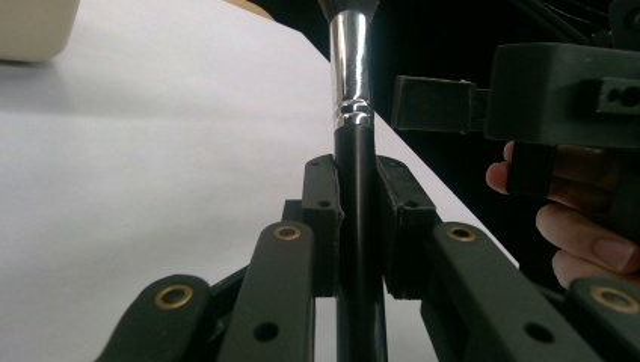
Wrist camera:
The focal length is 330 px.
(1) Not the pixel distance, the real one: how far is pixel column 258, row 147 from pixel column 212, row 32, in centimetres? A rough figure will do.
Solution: approx. 17 centimetres
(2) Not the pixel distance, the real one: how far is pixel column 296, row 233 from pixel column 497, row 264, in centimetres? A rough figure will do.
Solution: approx. 4 centimetres
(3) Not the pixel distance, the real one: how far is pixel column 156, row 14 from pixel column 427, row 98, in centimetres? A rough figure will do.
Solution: approx. 26 centimetres
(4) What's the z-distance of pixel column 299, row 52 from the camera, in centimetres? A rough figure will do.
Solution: approx. 47 centimetres
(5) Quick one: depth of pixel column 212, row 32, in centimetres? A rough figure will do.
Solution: approx. 33 centimetres
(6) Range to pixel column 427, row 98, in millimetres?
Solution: approx. 153 millimetres
